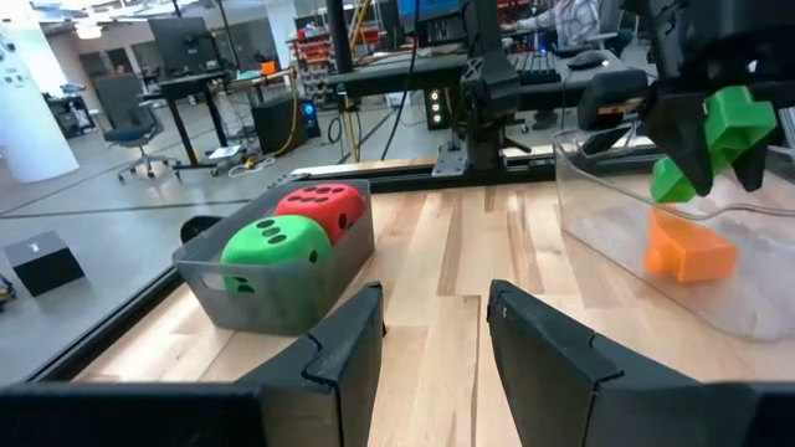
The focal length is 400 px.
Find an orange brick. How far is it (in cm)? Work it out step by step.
Pixel: (690, 246)
Endpoints: (677, 282), (697, 224)
Size in pixels = √((697 - 677)² + (282 - 224)²) = 61 px
True size ≈ 5.4 cm
Depth = focal length · true size / size in pixels = 400 · 5.4 / 61 = 35.4 cm
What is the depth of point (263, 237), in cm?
36.4
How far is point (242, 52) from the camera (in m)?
4.690
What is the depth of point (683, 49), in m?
0.310
